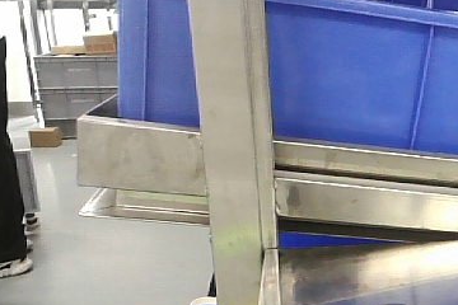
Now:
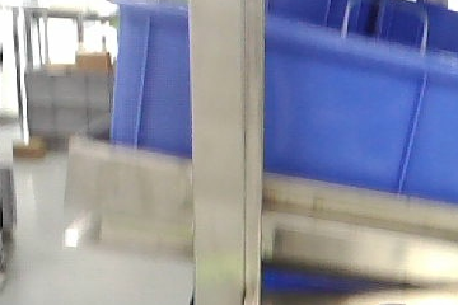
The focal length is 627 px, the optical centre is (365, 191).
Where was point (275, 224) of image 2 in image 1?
[288, 186]
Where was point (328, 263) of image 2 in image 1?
[345, 222]
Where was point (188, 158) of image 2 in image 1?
[197, 124]
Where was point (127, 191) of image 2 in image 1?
[140, 162]
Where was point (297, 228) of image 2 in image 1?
[311, 189]
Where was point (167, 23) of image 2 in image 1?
out of view
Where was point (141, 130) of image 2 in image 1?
[148, 100]
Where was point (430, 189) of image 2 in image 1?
[444, 143]
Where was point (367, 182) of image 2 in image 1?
[379, 139]
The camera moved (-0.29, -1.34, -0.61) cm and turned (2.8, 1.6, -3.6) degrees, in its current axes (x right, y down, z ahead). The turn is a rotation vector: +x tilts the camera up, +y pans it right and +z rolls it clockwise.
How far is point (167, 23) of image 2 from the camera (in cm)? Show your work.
Match in image 1: out of view, so can't triangulate
Estimated depth ≈ 62.4 cm
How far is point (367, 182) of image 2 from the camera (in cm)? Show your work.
Match in image 1: (379, 139)
Lens distortion: small
Corrected for the turn = (379, 139) rotated by (-2.8, -1.6, 3.6) degrees = (364, 170)
Parallax in y = 170 - 182 = -12 px
Pixels from centre = 170 - 191 = -21 px
Depth = (focal length * move down - pixels from centre * move ahead) / parallax = (627 * (-1.34) - (-21) * (-0.61)) / (-12) = (-840.18 - 12.81) / (-12) = -852.99 / (-12) = 71.1 cm
